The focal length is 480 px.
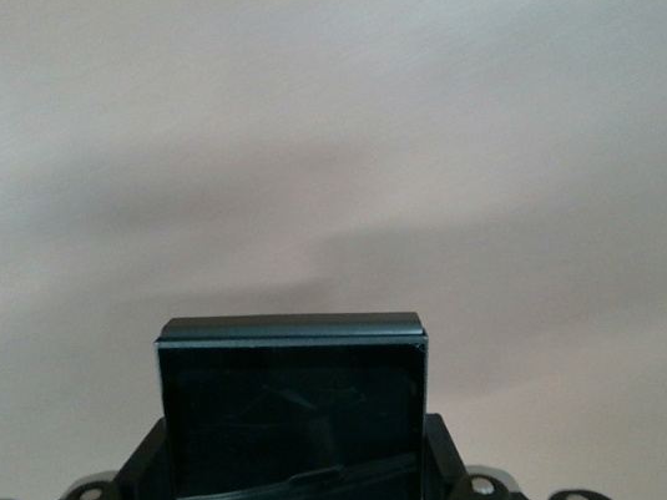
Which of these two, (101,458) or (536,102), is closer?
(536,102)

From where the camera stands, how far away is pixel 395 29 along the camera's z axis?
7.12 inches

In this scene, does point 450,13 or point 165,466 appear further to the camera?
point 450,13

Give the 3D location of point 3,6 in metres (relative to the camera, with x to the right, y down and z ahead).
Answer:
(-0.117, -0.086, 0.170)

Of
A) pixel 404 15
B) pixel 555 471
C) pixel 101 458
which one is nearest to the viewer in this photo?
pixel 404 15

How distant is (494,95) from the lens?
19.0cm

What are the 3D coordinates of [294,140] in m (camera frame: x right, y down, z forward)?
(-0.015, -0.043, 0.191)

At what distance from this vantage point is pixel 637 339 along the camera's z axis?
0.228 metres

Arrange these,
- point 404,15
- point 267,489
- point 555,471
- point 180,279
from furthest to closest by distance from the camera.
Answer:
1. point 555,471
2. point 180,279
3. point 404,15
4. point 267,489

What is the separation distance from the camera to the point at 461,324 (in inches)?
8.65

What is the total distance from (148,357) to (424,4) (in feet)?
0.605

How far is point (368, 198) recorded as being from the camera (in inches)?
7.86

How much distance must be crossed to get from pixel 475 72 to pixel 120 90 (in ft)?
0.446

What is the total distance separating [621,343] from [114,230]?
0.235 metres

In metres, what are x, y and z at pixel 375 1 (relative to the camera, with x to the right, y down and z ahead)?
(0.016, -0.091, 0.178)

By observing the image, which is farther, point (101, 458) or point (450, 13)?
point (101, 458)

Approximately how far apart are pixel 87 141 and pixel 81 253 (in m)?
0.046

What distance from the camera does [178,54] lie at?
0.179 m

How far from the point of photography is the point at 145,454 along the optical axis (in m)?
0.128

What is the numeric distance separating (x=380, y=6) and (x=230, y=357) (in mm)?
136

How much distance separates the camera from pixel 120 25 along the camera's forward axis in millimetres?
175

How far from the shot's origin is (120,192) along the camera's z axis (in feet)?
0.631

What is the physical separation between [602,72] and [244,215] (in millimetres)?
154
